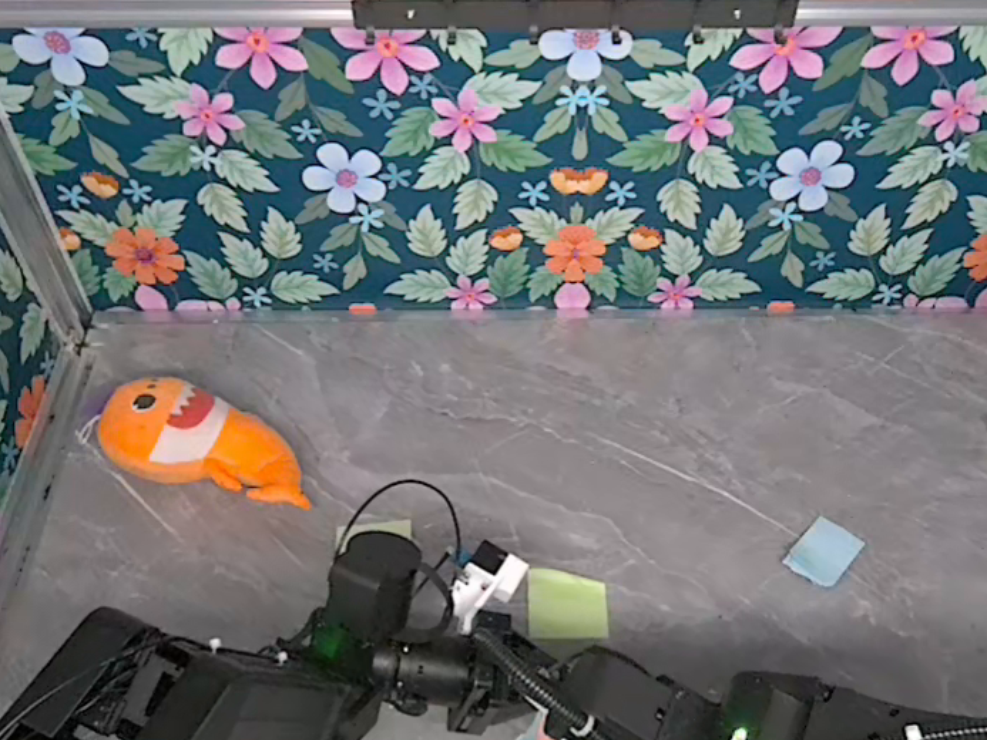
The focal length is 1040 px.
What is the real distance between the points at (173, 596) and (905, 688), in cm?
68.5
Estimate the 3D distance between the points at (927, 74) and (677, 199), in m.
0.275
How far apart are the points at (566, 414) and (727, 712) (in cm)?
57.6
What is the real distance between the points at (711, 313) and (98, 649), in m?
0.887
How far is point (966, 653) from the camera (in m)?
0.962
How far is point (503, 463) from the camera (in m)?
1.099
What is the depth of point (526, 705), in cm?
80.8
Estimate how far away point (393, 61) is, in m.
1.018
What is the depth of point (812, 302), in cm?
126.1
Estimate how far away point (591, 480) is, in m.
1.089
